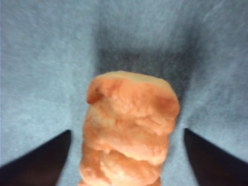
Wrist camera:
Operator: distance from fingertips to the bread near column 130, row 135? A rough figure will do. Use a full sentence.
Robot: Distance from the claw tips to the bread near column 130, row 135 is estimated at 4 cm.
